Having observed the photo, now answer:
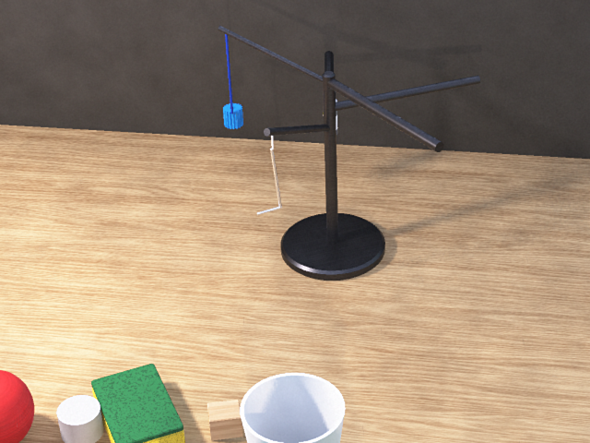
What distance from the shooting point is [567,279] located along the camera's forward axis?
4.532ft

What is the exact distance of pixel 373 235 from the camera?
1.440m

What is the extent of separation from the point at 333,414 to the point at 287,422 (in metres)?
0.052

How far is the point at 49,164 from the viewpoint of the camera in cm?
162.5

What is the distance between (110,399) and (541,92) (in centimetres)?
68.3

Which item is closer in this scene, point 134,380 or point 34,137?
point 134,380

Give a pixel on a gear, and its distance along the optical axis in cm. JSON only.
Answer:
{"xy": [234, 117], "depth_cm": 138.7}

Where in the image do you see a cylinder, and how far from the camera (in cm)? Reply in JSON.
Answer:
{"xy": [80, 420], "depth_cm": 118.1}

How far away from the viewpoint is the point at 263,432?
1.109 m

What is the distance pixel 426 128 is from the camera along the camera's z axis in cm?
160.3

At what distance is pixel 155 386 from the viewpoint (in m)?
1.219

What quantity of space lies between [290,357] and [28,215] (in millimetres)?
431

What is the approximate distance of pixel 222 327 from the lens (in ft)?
4.379

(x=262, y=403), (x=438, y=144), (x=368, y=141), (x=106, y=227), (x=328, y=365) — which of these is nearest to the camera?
(x=262, y=403)

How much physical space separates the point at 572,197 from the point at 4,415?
74.3 cm

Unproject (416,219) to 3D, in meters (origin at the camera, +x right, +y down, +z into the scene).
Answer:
(0.146, -0.003, 1.490)

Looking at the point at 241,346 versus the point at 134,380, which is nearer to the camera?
the point at 134,380

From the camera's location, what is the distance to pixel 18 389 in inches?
45.92

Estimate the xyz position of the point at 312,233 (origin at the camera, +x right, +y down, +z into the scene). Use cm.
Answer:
(2.1, 1.5, 144.8)
